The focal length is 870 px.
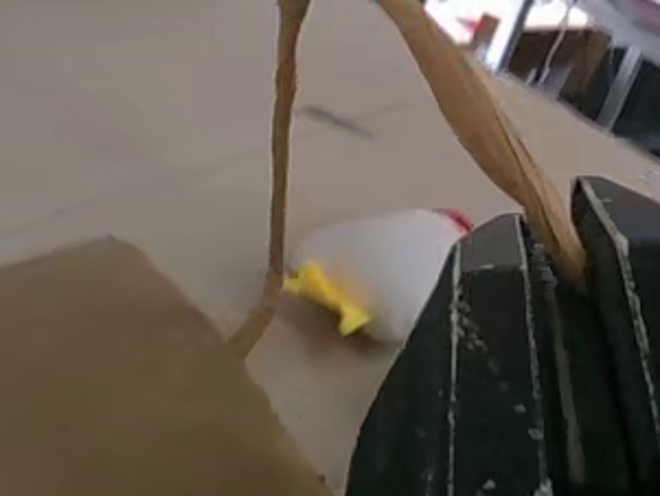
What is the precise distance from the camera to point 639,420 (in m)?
0.058

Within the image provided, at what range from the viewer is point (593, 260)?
0.240 ft

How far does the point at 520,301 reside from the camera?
6.9 centimetres

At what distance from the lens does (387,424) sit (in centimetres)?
6.5

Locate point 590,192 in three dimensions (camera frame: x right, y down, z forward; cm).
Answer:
(2.5, -0.5, 8.2)

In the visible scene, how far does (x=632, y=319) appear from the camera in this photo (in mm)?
64

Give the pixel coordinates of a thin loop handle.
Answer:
[430, 75]

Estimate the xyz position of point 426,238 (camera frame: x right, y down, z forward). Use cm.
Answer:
(4.4, -0.5, 39.3)

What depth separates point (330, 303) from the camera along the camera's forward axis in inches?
14.52

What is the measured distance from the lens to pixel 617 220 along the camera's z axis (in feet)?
0.247

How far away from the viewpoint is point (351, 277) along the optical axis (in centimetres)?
37.2
